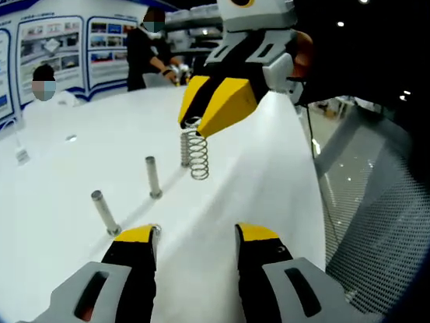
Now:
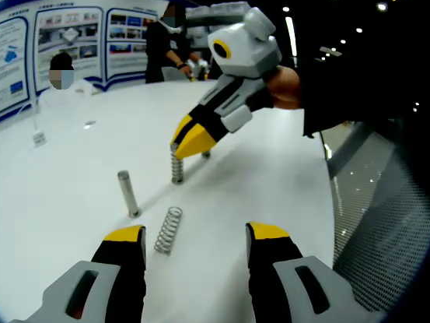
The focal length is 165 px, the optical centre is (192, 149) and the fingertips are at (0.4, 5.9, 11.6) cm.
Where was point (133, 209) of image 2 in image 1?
[112, 227]
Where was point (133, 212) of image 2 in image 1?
[112, 230]
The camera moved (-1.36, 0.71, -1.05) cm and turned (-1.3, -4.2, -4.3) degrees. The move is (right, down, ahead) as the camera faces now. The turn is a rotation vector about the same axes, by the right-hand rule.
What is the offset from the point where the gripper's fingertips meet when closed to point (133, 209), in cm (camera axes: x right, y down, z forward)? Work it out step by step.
Match in image 1: (112, 227)
Lens distortion: too large to triangulate
Depth ~ 16.3 cm
Right of the camera ~ -6.4 cm
Down from the camera ~ 6.6 cm
From the fingertips = (right, down, depth) - fingertips = (-6.4, 6.6, 16.3) - (0.4, 5.9, 11.6) = (-6.8, 0.7, 4.7) cm
Between the fingers? no
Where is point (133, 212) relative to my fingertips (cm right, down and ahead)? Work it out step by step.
Match in image 1: (112, 230)
Lens distortion: too large to triangulate
Depth ~ 16.4 cm
Right of the camera ~ -6.5 cm
Down from the camera ~ 7.0 cm
From the fingertips = (right, down, depth) - fingertips = (-6.5, 7.0, 16.4) - (0.4, 5.9, 11.6) = (-6.9, 1.1, 4.8) cm
Between the fingers? no
